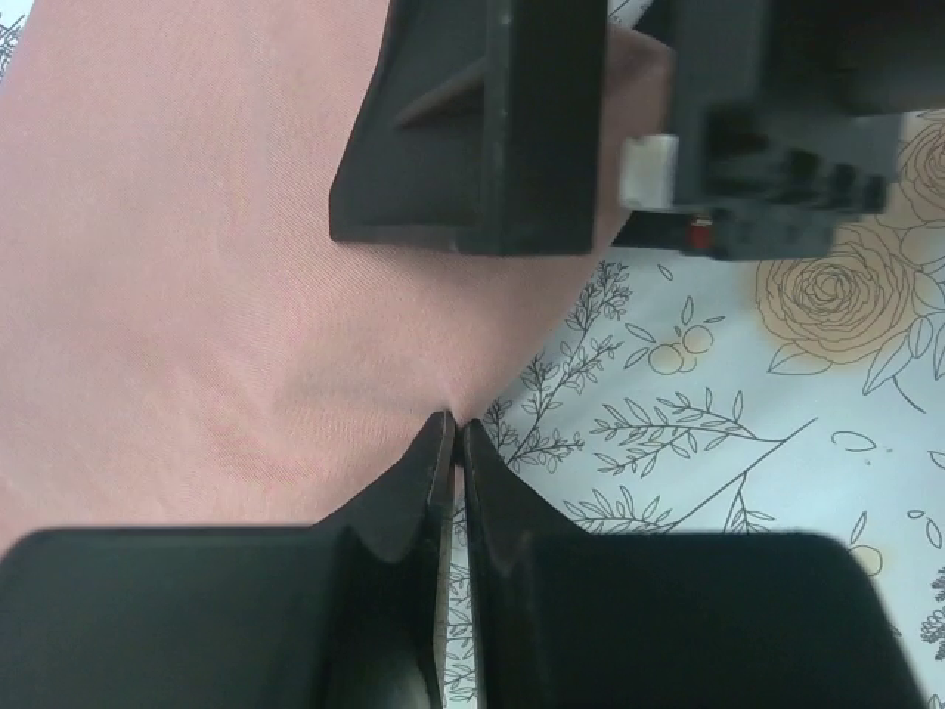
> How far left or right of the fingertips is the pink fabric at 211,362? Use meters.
Left: 0.077 m
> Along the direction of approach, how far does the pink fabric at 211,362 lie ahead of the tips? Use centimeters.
~3.2 cm
